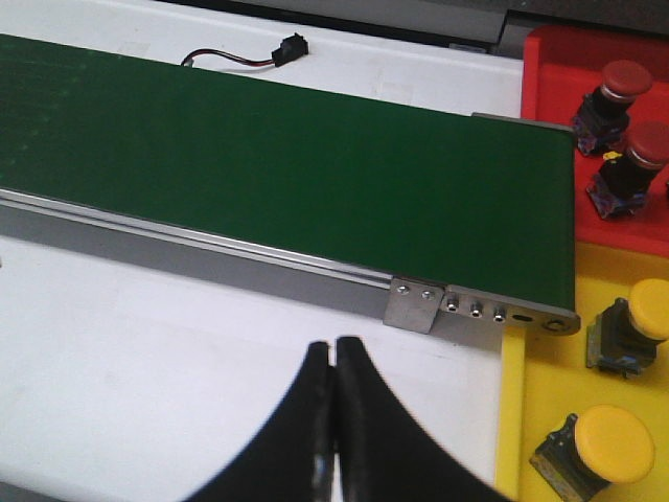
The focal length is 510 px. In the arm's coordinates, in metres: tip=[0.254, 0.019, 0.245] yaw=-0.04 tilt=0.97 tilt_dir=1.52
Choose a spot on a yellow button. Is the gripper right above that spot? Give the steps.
Yellow button: pixel (614, 441)
Where the gripper would land: below the image
Gap right in the image ≈ 0.136 m
Gap up in the image ≈ 0.023 m
Image right, in the arm's axes = (cos(yaw), sin(yaw)) = (cos(-0.04), sin(-0.04)) = (0.999, -0.040)
Image up, in the arm's axes = (-sin(yaw), cos(yaw)) = (0.040, 0.999)
Move = gap right × image right + gap up × image up = 0.136 × (0.999, -0.040) + 0.023 × (0.040, 0.999) = (0.137, 0.018) m
Target = tip + move = (0.254, 0.019) + (0.137, 0.018) = (0.391, 0.037) m
Distance to move = √(0.137² + 0.018²) = 0.138 m
Lined up (within 0.02 m)? 0.138 ≥ 0.02, so no
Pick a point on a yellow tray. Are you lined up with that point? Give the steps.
Yellow tray: pixel (549, 384)
Where the gripper would land: below the image
Gap right in the image ≈ 0.142 m
Gap up in the image ≈ 0.079 m
Image right, in the arm's axes = (cos(yaw), sin(yaw)) = (cos(-0.04), sin(-0.04)) = (0.999, -0.040)
Image up, in the arm's axes = (-sin(yaw), cos(yaw)) = (0.040, 0.999)
Move = gap right × image right + gap up × image up = 0.142 × (0.999, -0.040) + 0.079 × (0.040, 0.999) = (0.145, 0.073) m
Target = tip + move = (0.254, 0.019) + (0.145, 0.073) = (0.399, 0.092) m
Distance to move = √(0.145² + 0.073²) = 0.162 m
Lined up (within 0.02 m)? 0.162 ≥ 0.02, so no
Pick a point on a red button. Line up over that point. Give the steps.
Red button: pixel (625, 77)
Where the gripper would land: below the image
Gap right in the image ≈ 0.228 m
Gap up in the image ≈ 0.291 m
Image right, in the arm's axes = (cos(yaw), sin(yaw)) = (cos(-0.04), sin(-0.04)) = (0.999, -0.040)
Image up, in the arm's axes = (-sin(yaw), cos(yaw)) = (0.040, 0.999)
Move = gap right × image right + gap up × image up = 0.228 × (0.999, -0.040) + 0.291 × (0.040, 0.999) = (0.239, 0.282) m
Target = tip + move = (0.254, 0.019) + (0.239, 0.282) = (0.493, 0.301) m
Distance to move = √(0.239² + 0.282²) = 0.370 m
Lined up already (within 0.02 m)? 0.370 ≥ 0.02, so no
